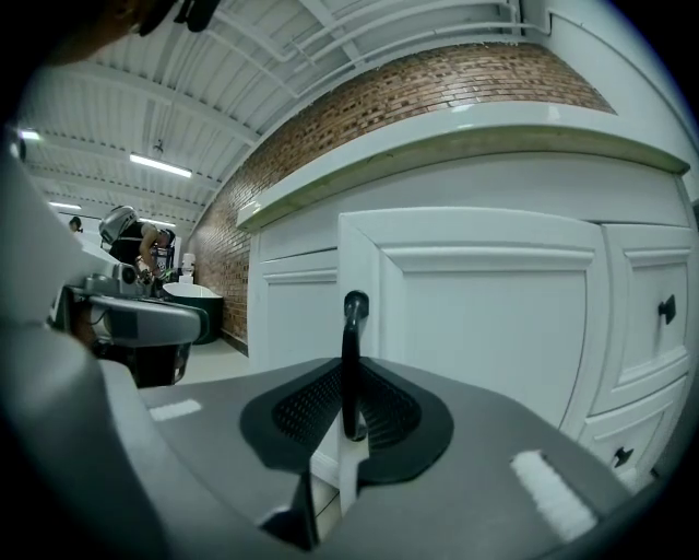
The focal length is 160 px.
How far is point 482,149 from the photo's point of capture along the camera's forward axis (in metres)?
0.13

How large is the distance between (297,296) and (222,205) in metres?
3.26

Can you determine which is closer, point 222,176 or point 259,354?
point 259,354

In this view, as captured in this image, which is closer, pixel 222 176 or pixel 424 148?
pixel 424 148

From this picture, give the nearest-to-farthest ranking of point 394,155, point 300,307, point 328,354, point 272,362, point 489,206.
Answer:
point 489,206, point 394,155, point 328,354, point 300,307, point 272,362

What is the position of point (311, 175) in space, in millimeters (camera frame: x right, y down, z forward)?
(-60, -157, 225)

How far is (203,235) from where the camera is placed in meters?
3.02

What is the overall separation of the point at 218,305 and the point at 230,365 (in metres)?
1.10

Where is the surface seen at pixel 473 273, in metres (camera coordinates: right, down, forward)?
(0.121, -0.004, 0.142)

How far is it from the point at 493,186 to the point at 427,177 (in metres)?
0.08

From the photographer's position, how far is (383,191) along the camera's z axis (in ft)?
0.66

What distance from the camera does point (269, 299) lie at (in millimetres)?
332

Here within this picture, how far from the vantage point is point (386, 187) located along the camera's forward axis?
0.20 m

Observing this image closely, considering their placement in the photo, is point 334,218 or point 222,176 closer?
point 334,218

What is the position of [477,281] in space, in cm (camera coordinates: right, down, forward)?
(12.5, 0.3, 13.9)

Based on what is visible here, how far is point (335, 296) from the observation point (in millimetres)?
234

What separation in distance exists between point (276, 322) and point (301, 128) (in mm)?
1800

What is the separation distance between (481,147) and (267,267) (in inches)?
16.35

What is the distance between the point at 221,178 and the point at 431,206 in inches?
157.41

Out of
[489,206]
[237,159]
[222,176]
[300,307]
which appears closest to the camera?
[489,206]

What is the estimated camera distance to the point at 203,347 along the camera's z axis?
1525 mm

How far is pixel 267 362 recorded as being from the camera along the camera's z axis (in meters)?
0.33

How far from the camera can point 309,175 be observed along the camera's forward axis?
0.748 feet
